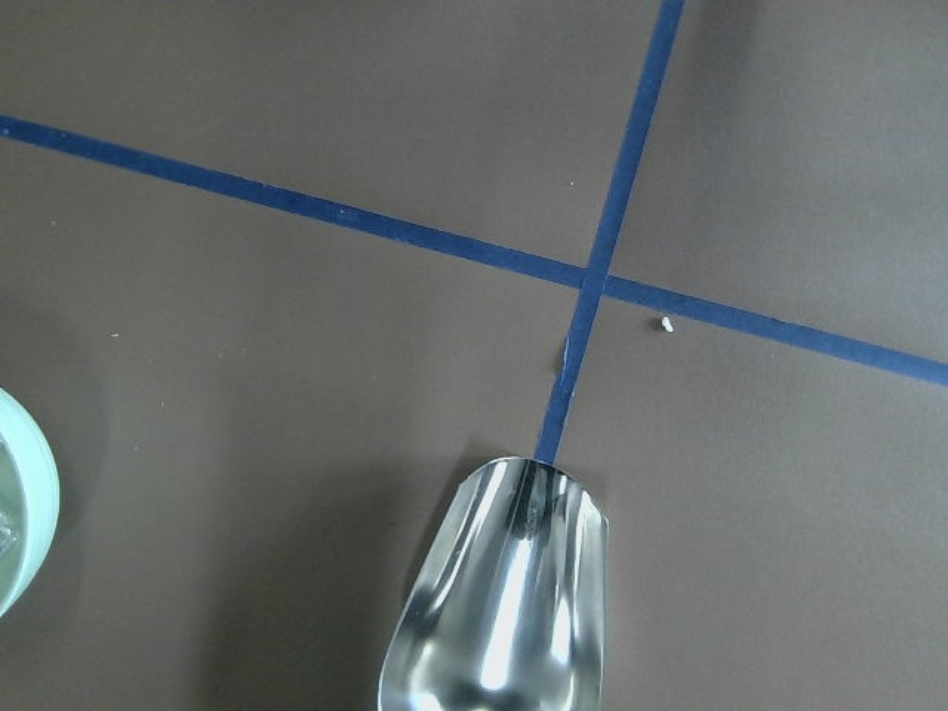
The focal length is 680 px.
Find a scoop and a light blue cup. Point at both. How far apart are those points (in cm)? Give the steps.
Scoop: at (501, 625), depth: about 30.8 cm
Light blue cup: at (27, 467), depth: about 29.8 cm
Difference in the image plane: about 21.9 cm
Depth difference = 30.8 - 29.8 = 1.0 cm
Total distance = sqrt(difference in the image plane^2 + depth difference^2) = sqrt(21.9^2 + 1.0^2) = 21.9 cm
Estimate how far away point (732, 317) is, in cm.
32.5
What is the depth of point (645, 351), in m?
0.33
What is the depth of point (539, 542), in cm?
31.4
